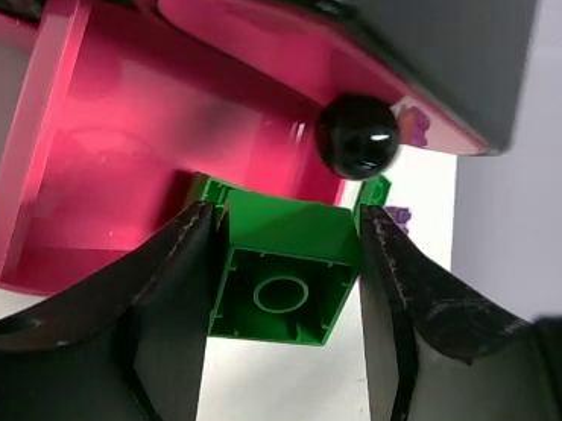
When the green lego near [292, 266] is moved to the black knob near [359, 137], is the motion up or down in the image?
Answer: up
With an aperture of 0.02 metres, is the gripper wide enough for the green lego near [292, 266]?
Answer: nope
